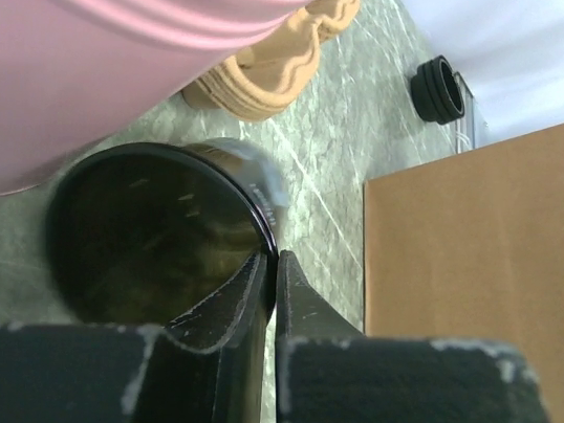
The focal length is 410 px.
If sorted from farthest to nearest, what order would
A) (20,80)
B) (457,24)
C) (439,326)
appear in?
(457,24) → (439,326) → (20,80)

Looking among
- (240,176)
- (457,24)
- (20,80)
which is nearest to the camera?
(20,80)

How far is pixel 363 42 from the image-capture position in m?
0.474

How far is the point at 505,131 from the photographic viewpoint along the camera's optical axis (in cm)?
84.3

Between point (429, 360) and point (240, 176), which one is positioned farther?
point (240, 176)

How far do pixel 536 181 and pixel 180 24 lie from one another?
30.1 centimetres

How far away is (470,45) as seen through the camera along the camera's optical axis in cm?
69.9

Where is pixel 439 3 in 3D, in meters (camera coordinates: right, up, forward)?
(0.254, 0.335, 0.649)

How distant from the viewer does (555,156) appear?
29.2cm

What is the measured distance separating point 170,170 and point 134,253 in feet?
0.144

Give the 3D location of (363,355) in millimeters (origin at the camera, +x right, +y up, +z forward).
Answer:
(6, -11, 32)

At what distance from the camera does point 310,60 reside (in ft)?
0.854

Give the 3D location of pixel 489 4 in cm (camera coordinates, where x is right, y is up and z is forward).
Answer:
(32.7, 32.7, 63.3)

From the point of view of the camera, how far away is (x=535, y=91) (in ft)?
2.452

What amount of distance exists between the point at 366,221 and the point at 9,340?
37.0 cm

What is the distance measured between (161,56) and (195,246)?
0.378 ft

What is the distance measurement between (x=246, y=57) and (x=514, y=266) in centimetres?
23.7

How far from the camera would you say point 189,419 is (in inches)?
1.81

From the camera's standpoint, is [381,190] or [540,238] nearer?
[540,238]

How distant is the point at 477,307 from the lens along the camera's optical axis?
0.298 m

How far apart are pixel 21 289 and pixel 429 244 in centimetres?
28.6

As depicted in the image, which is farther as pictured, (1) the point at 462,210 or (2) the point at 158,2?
(1) the point at 462,210

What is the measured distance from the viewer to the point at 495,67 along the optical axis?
724mm
